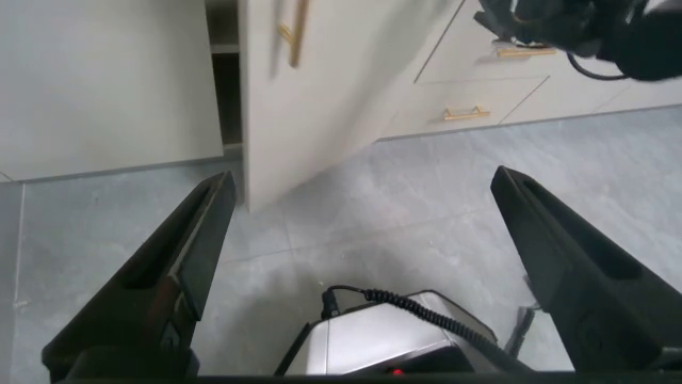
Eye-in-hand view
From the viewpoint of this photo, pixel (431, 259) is 92.8 cm away.
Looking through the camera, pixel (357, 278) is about 86.0 cm away.
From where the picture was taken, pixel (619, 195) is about 119.8 cm away.
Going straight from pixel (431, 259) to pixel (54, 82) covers 86.3 cm.
